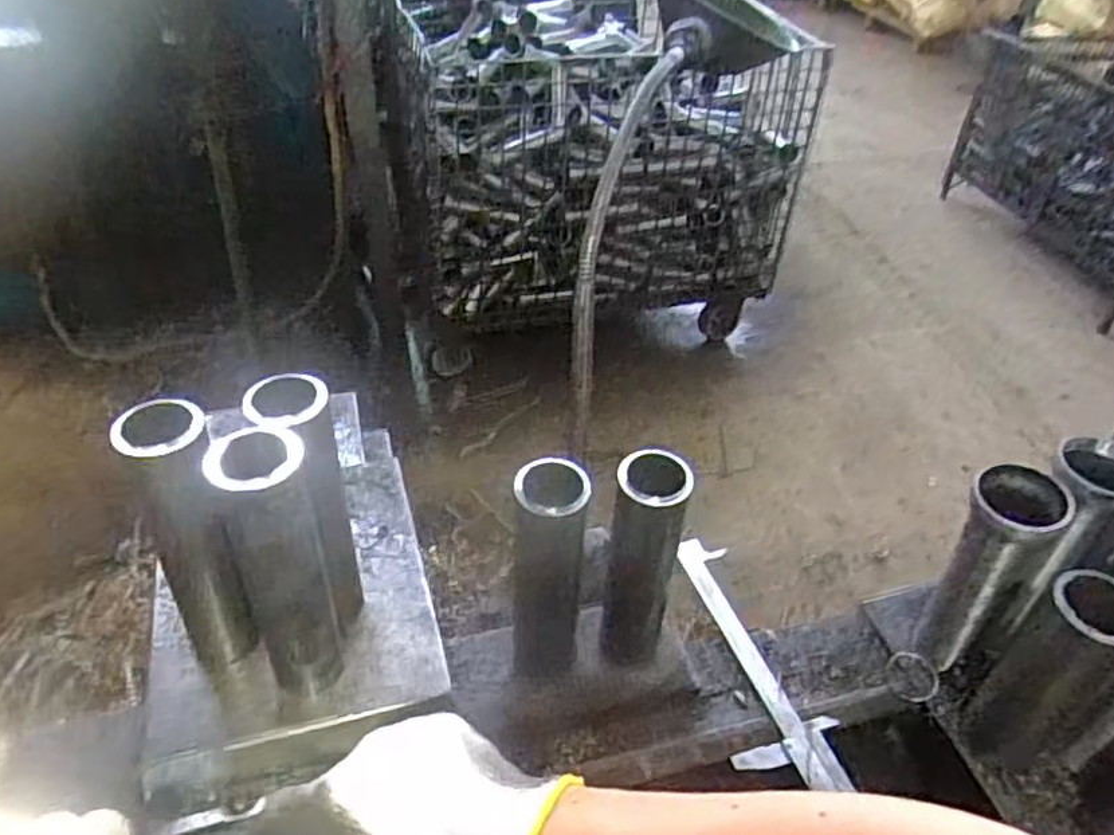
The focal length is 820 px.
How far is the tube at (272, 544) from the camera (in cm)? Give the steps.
Edge pixels: (246, 427), (299, 697)
Actual size ≈ 15.8 cm
Size in pixels = sqrt((299 - 246)^2 + (697 - 427)^2) = 275 px
Depth = focal length * actual size / size in pixels = 820 * 15.8 / 275 = 47.1 cm
